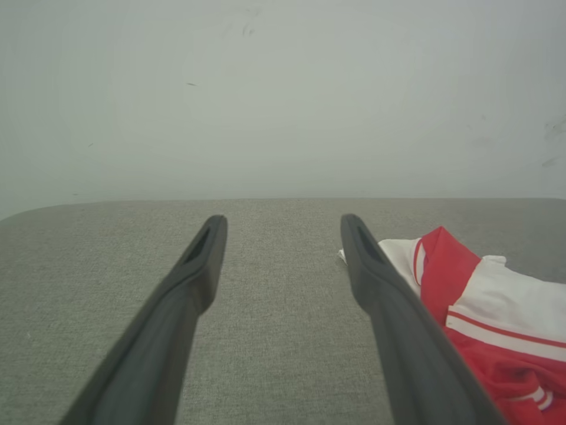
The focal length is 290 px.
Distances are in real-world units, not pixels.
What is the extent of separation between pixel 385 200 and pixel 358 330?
283 mm

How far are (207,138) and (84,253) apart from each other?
1.054 ft

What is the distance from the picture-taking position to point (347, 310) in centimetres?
27.2

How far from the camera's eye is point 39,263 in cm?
32.5

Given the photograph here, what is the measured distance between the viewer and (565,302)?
207 millimetres

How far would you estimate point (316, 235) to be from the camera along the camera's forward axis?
37.8cm

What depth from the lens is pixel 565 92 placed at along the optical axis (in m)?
0.593

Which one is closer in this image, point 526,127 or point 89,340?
point 89,340

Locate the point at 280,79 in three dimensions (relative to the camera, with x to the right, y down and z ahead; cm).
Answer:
(-0.6, -25.2, 53.9)

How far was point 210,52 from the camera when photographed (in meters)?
0.508

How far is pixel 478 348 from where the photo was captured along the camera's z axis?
208 mm

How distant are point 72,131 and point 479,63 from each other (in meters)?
0.822

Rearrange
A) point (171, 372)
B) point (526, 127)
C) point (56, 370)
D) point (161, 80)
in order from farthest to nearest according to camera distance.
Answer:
point (526, 127) > point (161, 80) > point (56, 370) > point (171, 372)

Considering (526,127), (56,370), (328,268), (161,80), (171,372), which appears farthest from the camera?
(526,127)

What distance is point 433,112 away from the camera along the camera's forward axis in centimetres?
59.5

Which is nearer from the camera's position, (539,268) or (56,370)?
(56,370)

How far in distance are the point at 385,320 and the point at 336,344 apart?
0.196 metres

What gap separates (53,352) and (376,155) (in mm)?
608

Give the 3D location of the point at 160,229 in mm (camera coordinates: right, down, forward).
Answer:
(-163, 23, 388)

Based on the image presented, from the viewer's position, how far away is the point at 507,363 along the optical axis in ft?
0.633

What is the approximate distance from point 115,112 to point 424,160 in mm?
654

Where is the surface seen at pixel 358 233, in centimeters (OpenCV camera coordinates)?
(2.4, 0.7, 9.2)

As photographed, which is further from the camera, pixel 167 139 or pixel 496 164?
pixel 496 164
